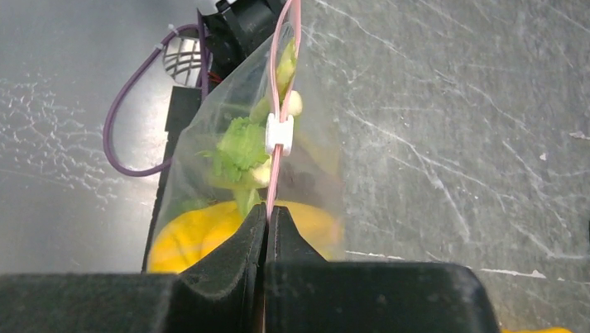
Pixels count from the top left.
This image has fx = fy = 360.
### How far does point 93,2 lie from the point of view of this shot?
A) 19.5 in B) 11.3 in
A

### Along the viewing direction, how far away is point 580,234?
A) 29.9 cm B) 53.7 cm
B

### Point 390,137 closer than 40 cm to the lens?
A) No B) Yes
A

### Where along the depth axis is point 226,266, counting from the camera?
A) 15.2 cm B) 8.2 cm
B

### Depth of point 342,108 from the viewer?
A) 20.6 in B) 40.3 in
A

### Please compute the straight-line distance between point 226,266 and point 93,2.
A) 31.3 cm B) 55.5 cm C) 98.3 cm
B

